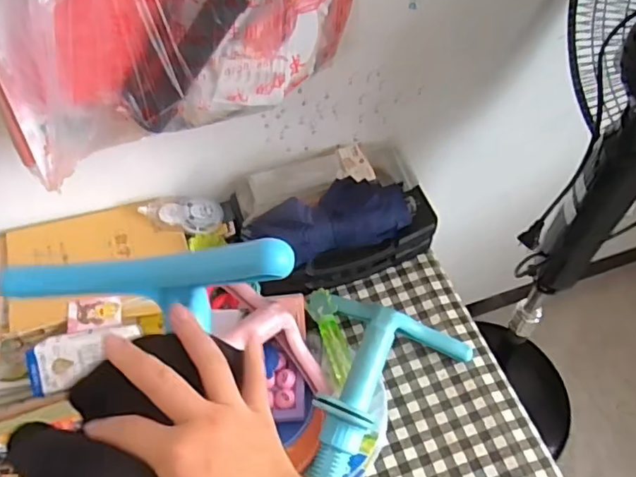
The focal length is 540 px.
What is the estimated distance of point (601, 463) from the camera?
4.131 ft

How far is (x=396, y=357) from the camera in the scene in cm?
69.7

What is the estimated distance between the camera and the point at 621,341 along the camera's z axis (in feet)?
4.423

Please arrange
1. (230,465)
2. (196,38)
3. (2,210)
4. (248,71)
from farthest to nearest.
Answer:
(2,210), (248,71), (196,38), (230,465)

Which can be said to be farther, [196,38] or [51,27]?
[196,38]

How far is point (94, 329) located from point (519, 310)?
0.683m

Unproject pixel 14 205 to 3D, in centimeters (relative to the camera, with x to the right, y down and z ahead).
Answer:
(-67.4, -7.4, 122.4)

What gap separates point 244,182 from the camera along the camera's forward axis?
757 millimetres

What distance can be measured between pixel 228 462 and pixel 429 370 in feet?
1.456

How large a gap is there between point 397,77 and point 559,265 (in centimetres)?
36.1

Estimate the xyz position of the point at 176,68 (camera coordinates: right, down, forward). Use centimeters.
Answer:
(-12.8, -15.5, 49.2)

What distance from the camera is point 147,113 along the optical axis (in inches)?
20.24

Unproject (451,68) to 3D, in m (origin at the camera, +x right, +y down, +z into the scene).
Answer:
(0.187, -0.238, 0.746)

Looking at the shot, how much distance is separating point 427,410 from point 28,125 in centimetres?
52.1

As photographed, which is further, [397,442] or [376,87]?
[376,87]

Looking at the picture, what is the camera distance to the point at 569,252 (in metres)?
0.767

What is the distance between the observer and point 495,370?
0.683 m

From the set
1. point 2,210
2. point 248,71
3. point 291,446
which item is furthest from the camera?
point 2,210

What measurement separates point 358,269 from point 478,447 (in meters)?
0.275

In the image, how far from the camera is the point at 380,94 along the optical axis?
29.30 inches

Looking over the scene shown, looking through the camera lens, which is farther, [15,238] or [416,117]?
[416,117]

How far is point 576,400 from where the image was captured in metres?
1.289

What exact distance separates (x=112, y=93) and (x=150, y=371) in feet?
0.955
